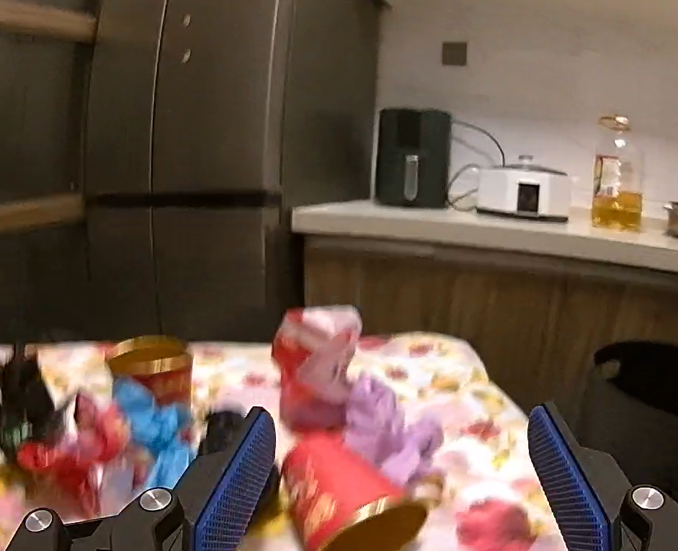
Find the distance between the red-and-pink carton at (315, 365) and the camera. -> 0.362 metres.
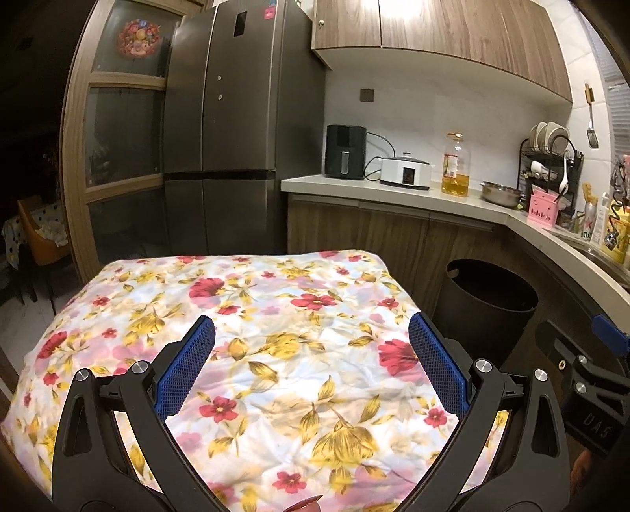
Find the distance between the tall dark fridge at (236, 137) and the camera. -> 0.883 metres.
